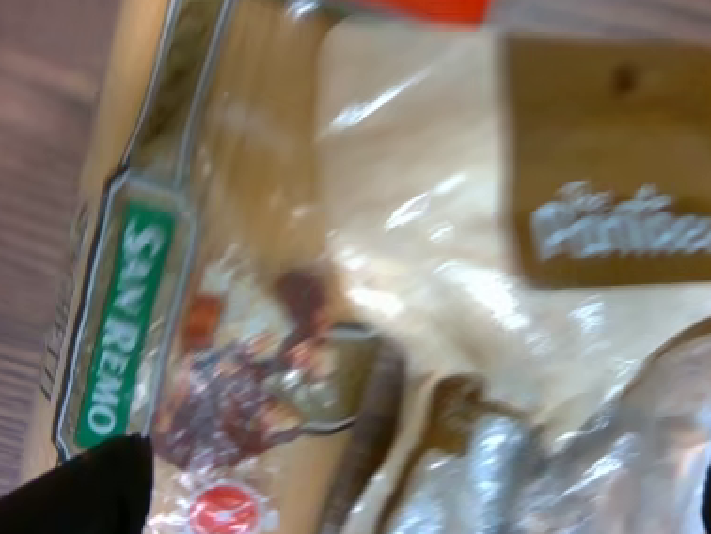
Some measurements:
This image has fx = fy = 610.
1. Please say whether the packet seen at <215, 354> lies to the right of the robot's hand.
Nope
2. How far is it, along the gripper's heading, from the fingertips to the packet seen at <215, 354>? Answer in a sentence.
The fingertips would draw level with the packet seen at <215, 354> after a forward move of 0.049 meters.
